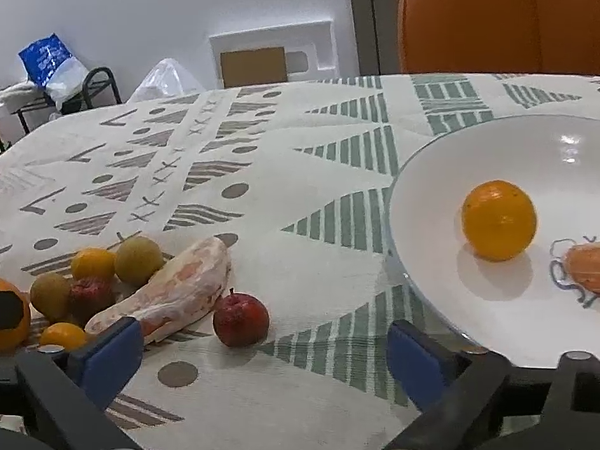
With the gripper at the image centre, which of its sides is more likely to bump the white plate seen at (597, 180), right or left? Right.
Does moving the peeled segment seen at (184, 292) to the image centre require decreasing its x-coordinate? No.
